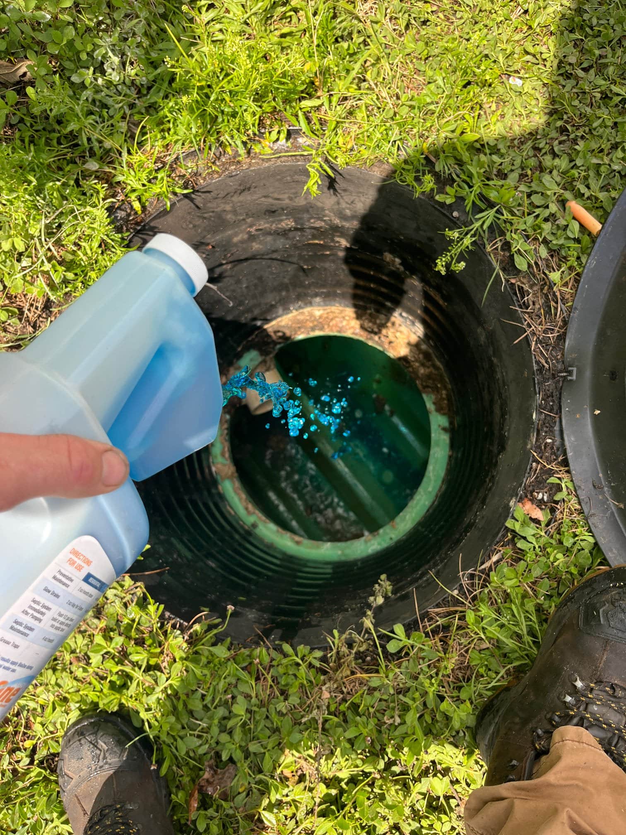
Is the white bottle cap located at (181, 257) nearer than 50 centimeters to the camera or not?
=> Yes.
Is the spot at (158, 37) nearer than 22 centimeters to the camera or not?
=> No.
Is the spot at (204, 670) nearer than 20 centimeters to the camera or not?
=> No.
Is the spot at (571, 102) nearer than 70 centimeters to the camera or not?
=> Yes.
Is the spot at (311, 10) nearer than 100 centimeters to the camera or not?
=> Yes.
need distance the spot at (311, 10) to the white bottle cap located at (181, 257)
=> About 25.1 centimeters.
